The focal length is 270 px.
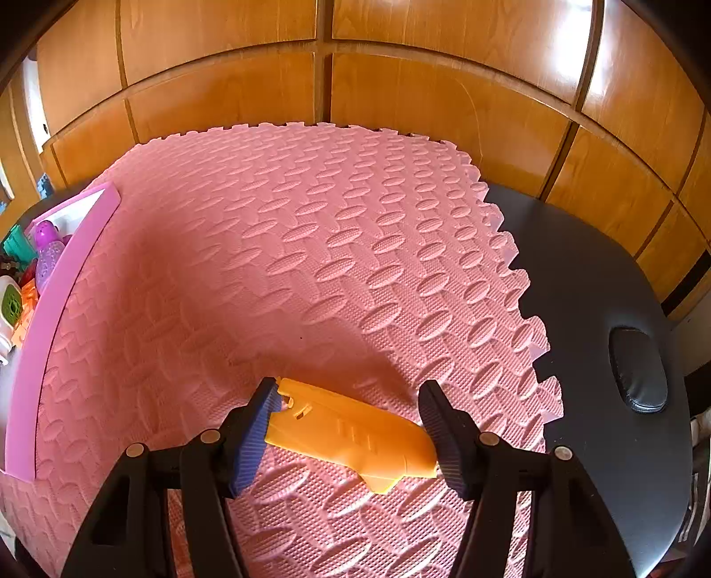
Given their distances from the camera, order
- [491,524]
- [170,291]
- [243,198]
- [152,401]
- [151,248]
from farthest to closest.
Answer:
[243,198] → [151,248] → [170,291] → [152,401] → [491,524]

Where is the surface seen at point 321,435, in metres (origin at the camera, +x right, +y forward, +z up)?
(-0.010, 0.093, -0.046)

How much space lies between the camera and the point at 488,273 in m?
0.179

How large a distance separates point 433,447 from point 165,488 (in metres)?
0.095

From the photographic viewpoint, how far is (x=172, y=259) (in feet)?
0.548

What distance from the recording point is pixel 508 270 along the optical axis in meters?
0.183

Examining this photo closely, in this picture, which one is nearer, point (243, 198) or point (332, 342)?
point (332, 342)

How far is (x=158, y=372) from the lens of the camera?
0.121 metres

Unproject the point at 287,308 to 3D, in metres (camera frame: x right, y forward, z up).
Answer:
(-0.035, 0.151, 0.001)

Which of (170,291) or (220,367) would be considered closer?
(220,367)

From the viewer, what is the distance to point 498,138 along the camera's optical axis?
1.005ft

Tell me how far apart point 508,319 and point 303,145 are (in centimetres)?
28.2

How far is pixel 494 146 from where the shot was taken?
0.320 m

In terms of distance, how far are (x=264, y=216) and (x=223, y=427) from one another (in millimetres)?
162

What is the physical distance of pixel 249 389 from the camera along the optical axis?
12.3 cm

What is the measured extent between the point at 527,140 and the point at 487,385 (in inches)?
15.56

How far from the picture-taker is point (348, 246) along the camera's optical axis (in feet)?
0.596

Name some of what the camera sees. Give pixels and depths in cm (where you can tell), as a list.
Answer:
- pink foam mat (311, 249): 17.8 cm
- dark table (591, 285)
